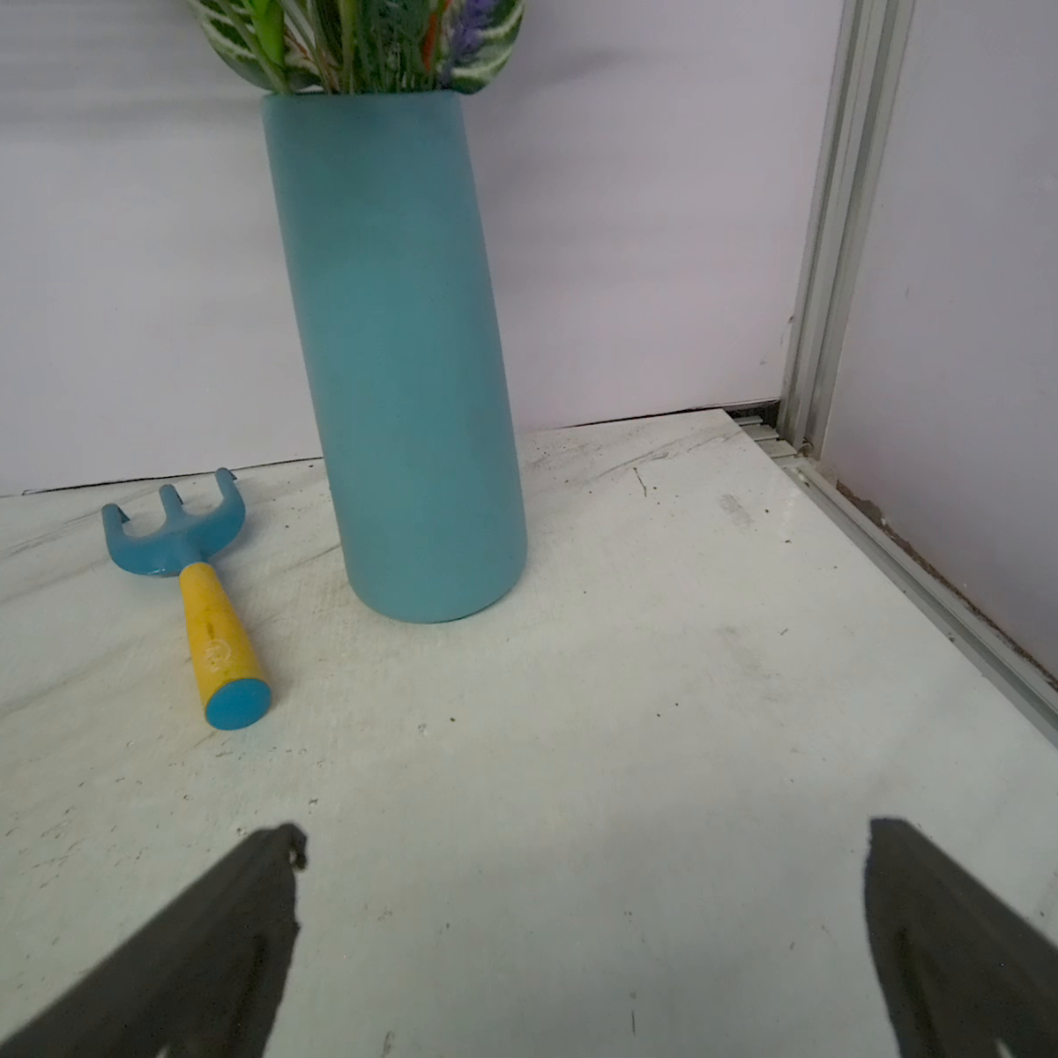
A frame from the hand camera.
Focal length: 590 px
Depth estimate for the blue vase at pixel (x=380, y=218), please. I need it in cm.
21.3 cm
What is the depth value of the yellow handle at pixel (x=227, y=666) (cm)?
25.4 cm
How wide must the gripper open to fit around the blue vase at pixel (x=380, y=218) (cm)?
8.1 cm
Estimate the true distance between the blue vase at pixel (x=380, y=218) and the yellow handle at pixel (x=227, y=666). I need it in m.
0.183 m
